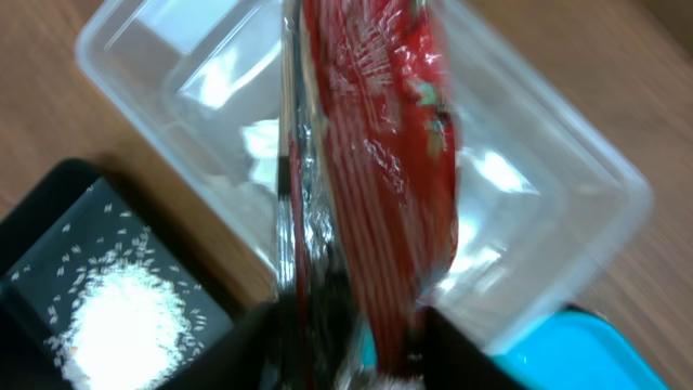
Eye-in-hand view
the tub at pixel (563, 206) offset from the gripper tips along pointing direction (centimetres)	17.8
the black tray at pixel (60, 260) offset from the gripper tips along pointing direction (centimetres)	19.4
the black tray at pixel (60, 260) L/R of the gripper	left
the tub at pixel (563, 206) left-right relation to gripper	right
